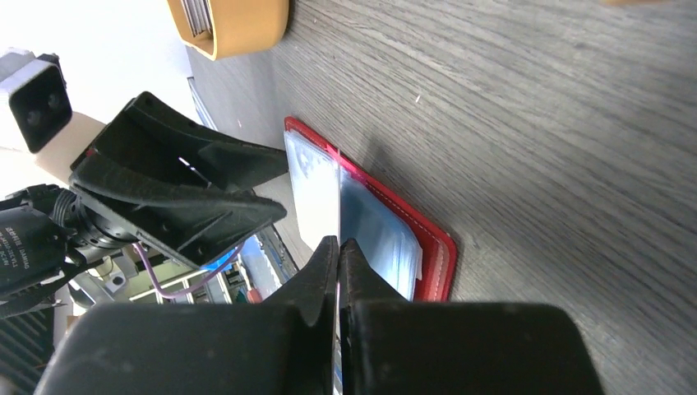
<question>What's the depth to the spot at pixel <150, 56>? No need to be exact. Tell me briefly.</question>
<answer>From the lens, the spot at pixel <150, 56> is about 70cm away.</answer>
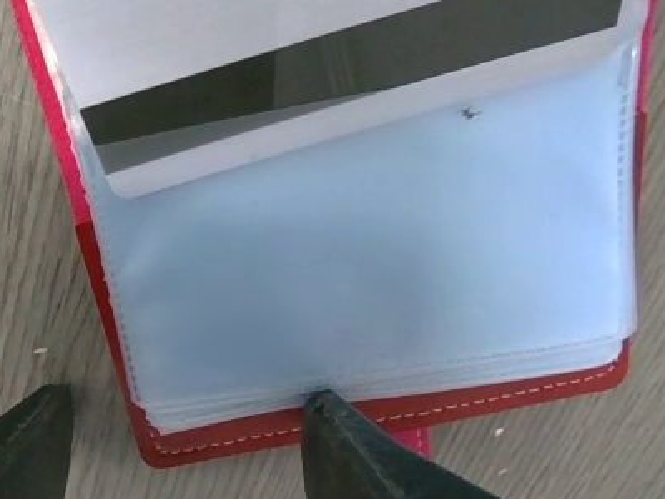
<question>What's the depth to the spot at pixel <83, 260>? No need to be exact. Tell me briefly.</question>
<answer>From the lens, the spot at pixel <83, 260> is about 13cm away.</answer>
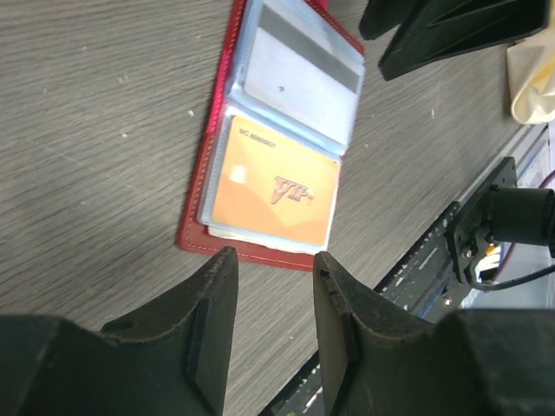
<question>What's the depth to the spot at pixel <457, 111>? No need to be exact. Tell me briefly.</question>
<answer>From the lens, the spot at pixel <457, 111> is about 38cm away.</answer>
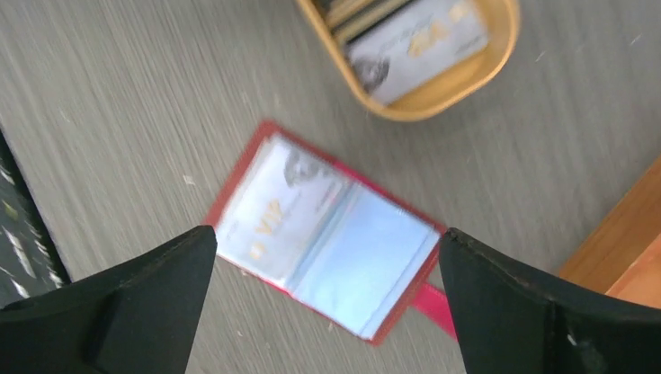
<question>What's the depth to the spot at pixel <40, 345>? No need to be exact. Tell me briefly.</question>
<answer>From the lens, the spot at pixel <40, 345> is about 6cm away.</answer>
